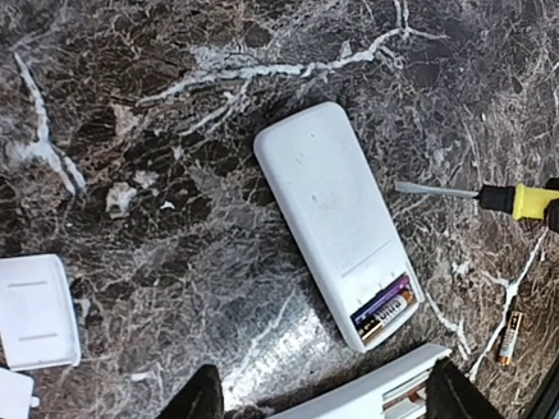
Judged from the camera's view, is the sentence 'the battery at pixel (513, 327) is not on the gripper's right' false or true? False.
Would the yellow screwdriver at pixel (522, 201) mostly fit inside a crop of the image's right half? Yes.
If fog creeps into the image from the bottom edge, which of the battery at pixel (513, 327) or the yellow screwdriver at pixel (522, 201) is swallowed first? The battery.
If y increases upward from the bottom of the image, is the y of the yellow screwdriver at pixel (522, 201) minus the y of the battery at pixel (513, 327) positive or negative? Positive.
